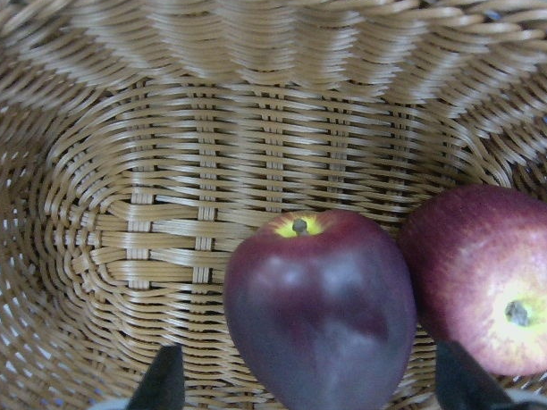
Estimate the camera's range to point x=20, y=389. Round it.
20 cm.

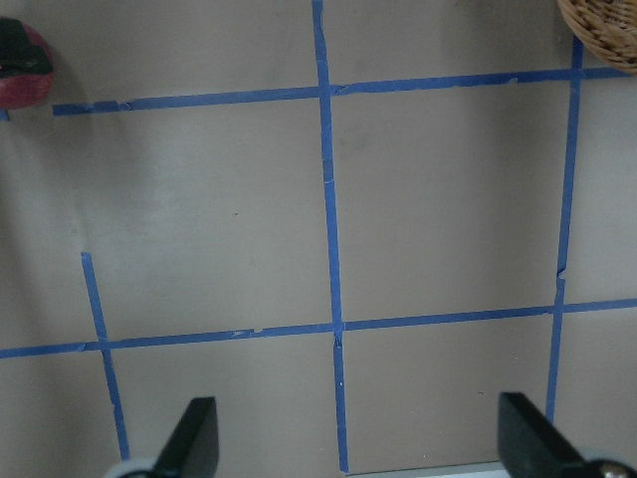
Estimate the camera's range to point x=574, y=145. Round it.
45 cm.

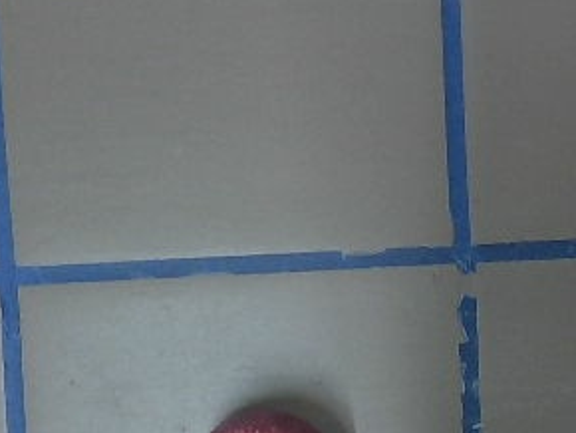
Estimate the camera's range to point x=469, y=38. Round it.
48 cm.

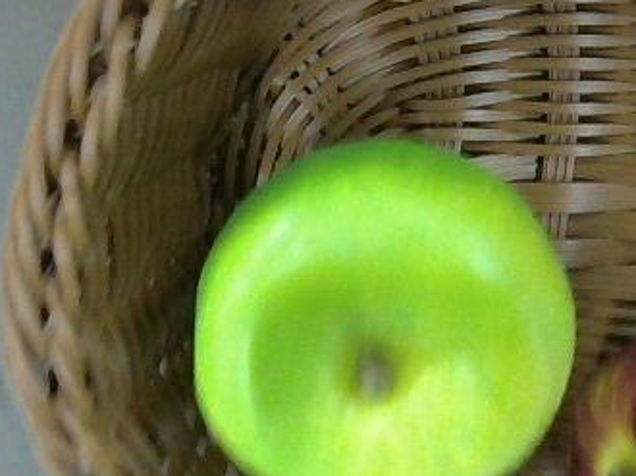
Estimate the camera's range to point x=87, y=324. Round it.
19 cm.

